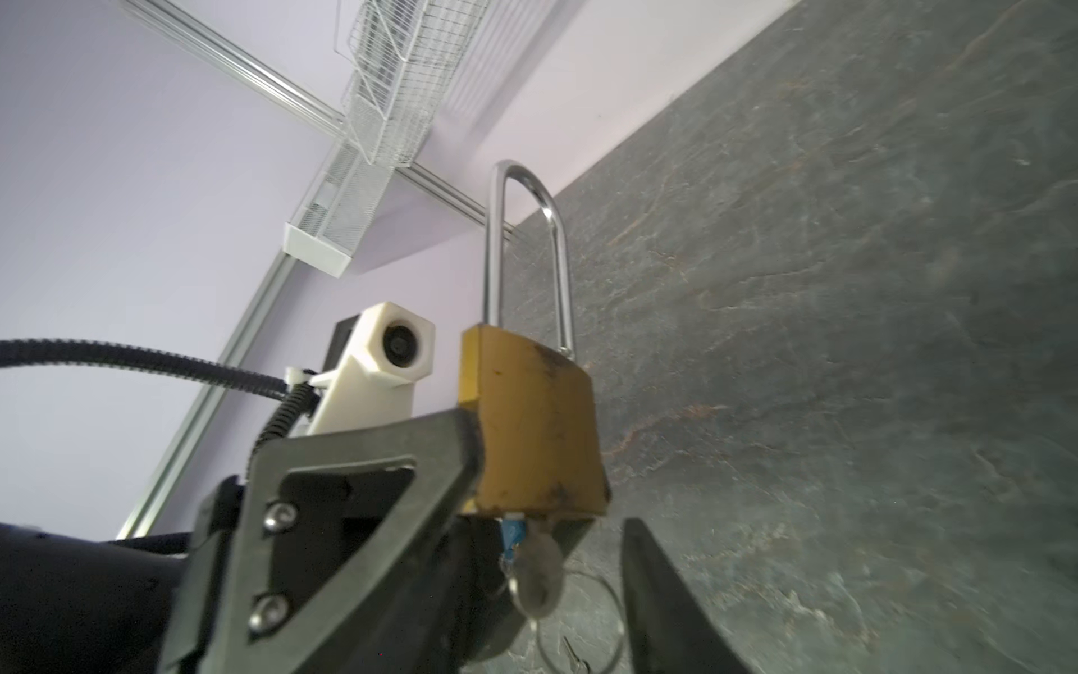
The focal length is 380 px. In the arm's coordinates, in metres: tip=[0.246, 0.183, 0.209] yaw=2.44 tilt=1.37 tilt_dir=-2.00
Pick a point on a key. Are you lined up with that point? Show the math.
Key: at (537, 574)
Where the gripper would land if it went straight down: (541, 540)
Error right in the image ≈ -0.003 m
Error up in the image ≈ -0.007 m
Image right, in the arm's axes = (cos(yaw), sin(yaw)) = (cos(2.44), sin(2.44)) = (-0.764, 0.645)
Image up, in the arm's axes = (-sin(yaw), cos(yaw)) = (-0.645, -0.764)
Move = error right · image right + error up · image up = -0.003 · (-0.764, 0.645) + (-0.007) · (-0.645, -0.764) = (0.007, 0.003) m
Target = tip + move = (0.246, 0.183) + (0.007, 0.003) = (0.253, 0.186) m
Distance to move = √(0.007² + 0.003²) = 0.008 m
Lined up (within 0.02 m)? 0.008 < 0.02, so yes
